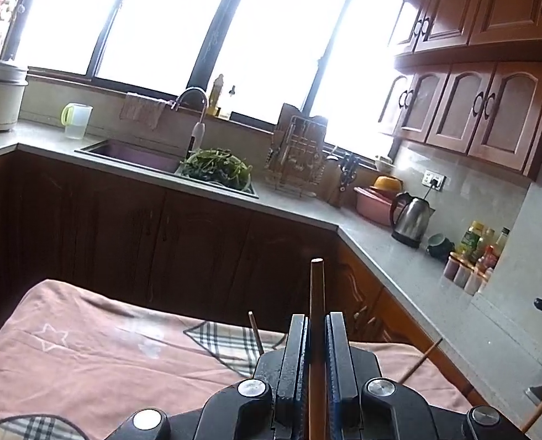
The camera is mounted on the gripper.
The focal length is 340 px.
| measured distance the surface at (x=68, y=25) to the surface at (x=258, y=44) (m) | 1.24 |
| closer to camera (the surface at (x=517, y=3) vs the surface at (x=351, y=157)) | surface at (x=517, y=3) |
| lens-to-surface at (x=293, y=32) distance (m) | 1.86 |
